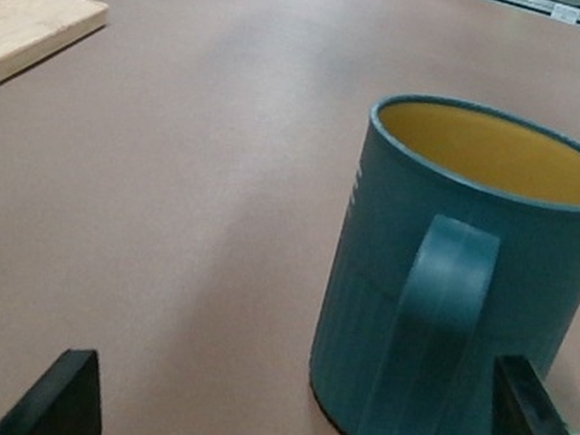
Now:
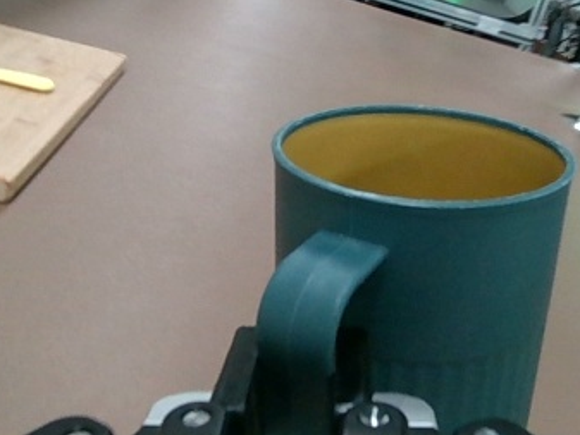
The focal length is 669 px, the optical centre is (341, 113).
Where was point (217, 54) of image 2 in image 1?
[238, 16]
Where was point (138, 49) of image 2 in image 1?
[135, 5]
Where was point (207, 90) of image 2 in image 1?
[214, 51]
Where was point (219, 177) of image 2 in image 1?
[204, 157]
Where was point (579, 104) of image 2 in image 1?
out of view
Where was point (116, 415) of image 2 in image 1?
out of view
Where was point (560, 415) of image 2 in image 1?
out of view
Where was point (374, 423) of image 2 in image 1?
on the gripper
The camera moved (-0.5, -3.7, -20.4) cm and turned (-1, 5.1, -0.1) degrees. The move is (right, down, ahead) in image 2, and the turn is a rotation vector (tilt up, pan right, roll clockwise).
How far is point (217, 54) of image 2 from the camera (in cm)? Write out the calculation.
In image 1: (238, 16)
Lens distortion: small
Corrected for the turn = (238, 16) rotated by (1, -5.1, 0.1) degrees = (176, 2)
Disparity in y = 2 - 54 = -52 px
Pixels from centre = 2 - 113 = -111 px
Depth = (focal length * move down - pixels from centre * move ahead) / disparity = (669 * (-3.7) - (-111) * (-20.4)) / (-52) = (-2475.3 - 2264.4) / (-52) = -4739.7 / (-52) = 91.1 cm
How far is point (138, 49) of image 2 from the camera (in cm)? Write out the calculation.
In image 1: (135, 5)
Lens distortion: small
Corrected for the turn = (135, 5) rotated by (1, -5.1, 0.1) degrees = (67, -11)
Disparity in x = 67 - 138 = -71 px
Pixels from centre = 67 - 341 = -274 px
Depth = (focal length * move right - pixels from centre * move ahead) / disparity = (669 * (-0.5) - (-274) * (-20.4)) / (-71) = (-334.5 - 5589.6) / (-71) = -5924.1 / (-71) = 83.4 cm
